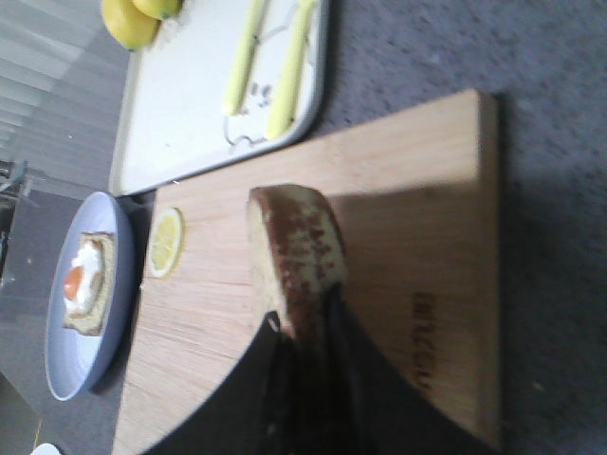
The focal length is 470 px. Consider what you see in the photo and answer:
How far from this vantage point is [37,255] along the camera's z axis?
0.835m

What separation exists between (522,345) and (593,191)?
6.2 centimetres

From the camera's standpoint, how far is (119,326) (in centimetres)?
45.3

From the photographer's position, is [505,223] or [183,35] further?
[183,35]

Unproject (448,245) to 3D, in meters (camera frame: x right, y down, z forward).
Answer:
(0.060, 0.012, 0.189)

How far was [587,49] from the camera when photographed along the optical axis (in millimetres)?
184

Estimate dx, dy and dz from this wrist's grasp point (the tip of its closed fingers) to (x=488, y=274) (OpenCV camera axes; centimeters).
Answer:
(6.9, -1.0, 6.3)

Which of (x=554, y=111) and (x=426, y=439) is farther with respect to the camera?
(x=554, y=111)

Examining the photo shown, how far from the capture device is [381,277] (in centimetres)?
21.2

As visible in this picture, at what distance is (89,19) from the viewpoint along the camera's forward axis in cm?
83.2

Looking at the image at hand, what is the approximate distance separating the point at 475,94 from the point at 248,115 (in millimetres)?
208

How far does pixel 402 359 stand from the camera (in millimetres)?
193

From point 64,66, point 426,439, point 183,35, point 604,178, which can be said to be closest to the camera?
point 426,439

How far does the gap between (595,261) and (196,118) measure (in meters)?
0.361

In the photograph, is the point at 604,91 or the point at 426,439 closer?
the point at 426,439

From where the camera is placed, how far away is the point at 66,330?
1.923ft

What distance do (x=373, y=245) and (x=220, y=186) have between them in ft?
0.532

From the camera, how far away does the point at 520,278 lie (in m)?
0.181

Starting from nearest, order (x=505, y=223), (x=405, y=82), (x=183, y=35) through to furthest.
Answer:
(x=505, y=223) < (x=405, y=82) < (x=183, y=35)

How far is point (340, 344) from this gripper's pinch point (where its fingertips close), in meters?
0.025

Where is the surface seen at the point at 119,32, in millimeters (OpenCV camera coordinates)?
(-219, -222, 569)

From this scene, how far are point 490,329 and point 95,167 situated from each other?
2.090 ft

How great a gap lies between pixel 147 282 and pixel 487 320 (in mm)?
313

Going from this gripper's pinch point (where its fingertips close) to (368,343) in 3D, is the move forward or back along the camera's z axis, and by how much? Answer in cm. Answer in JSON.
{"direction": "back", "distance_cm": 2.4}

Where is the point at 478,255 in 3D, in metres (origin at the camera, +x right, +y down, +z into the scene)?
(0.068, 0.015, 0.179)

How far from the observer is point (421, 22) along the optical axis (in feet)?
0.835

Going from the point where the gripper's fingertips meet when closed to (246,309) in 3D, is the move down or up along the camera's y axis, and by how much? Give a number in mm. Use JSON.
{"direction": "down", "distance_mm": 26}
